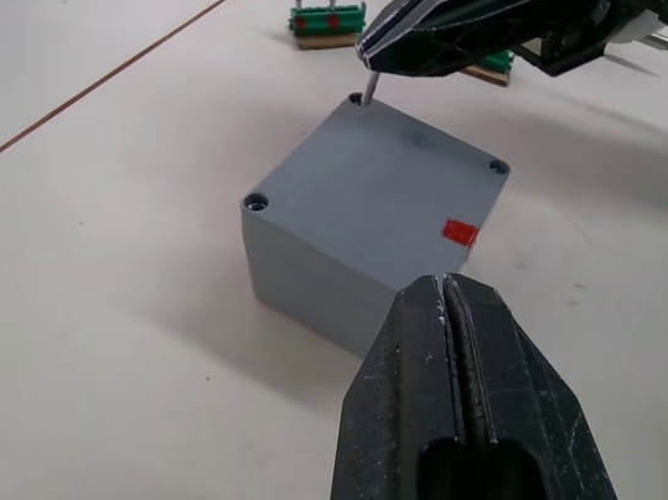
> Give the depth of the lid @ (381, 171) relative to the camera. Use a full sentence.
From the viewpoint of this photo, the lid @ (381, 171) is 0.171 metres away.
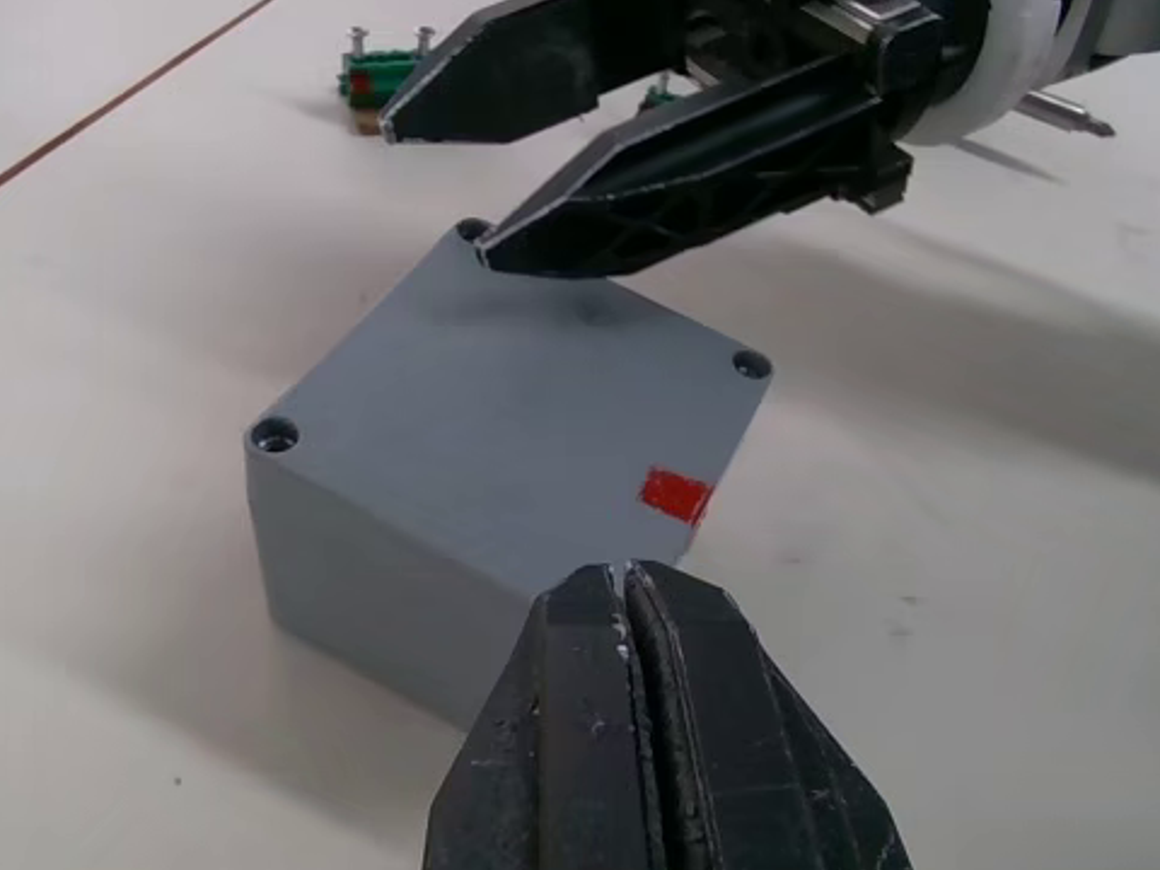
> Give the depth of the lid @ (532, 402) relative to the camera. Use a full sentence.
From the viewpoint of this photo, the lid @ (532, 402) is 0.165 metres away.
